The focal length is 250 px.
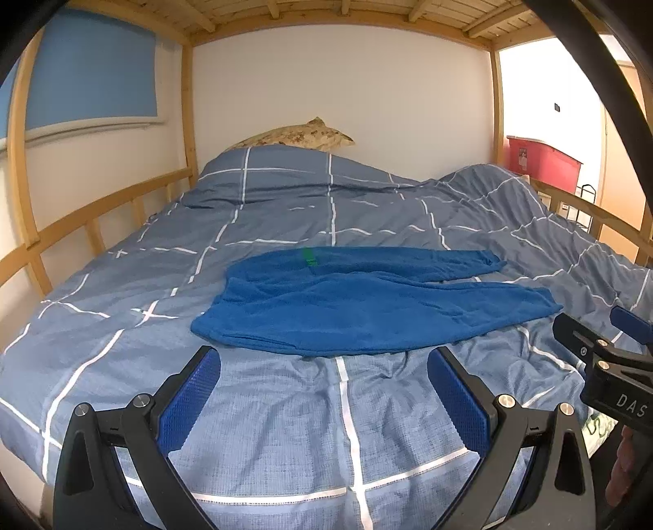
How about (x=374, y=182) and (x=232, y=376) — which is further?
(x=374, y=182)

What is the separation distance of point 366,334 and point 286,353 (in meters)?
0.108

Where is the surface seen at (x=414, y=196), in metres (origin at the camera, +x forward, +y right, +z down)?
(1.006, 0.399, -0.354)

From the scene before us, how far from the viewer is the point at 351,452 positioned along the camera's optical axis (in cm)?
18.5

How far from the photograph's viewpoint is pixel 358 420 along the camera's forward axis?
8.48 inches

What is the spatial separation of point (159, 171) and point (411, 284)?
1.334 meters

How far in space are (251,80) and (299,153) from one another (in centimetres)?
67.9

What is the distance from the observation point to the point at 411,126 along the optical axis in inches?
45.54

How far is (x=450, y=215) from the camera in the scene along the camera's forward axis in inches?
29.69

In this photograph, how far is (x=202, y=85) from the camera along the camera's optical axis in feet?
3.317

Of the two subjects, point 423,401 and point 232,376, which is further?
point 232,376

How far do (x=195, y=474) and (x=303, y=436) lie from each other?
107 mm

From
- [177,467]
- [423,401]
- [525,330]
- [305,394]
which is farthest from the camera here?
[525,330]

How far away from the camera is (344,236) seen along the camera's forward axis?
60.7 cm

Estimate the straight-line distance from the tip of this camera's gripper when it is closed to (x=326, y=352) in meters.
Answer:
0.183

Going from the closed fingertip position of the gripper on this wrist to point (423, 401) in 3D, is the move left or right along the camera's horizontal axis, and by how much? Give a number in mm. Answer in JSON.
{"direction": "right", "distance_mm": 104}

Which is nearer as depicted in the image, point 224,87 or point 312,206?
point 312,206

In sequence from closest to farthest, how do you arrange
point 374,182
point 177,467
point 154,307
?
point 177,467 → point 154,307 → point 374,182

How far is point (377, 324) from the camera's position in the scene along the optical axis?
1.147 feet

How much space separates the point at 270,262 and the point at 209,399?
34.5cm

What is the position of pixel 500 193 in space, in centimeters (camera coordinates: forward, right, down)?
(88.4, 80.3, -38.2)

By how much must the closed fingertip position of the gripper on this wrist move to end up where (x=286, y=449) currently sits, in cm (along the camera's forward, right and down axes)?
(5.2, -3.2, 11.6)

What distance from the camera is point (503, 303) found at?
36.7 cm

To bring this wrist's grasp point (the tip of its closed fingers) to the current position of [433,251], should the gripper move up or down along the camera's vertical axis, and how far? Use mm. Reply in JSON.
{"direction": "up", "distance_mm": 99}

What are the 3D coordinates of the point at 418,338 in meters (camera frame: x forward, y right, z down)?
(0.321, 0.130, 0.084)

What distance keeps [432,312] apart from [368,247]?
9.87 inches

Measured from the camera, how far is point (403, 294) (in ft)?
1.377
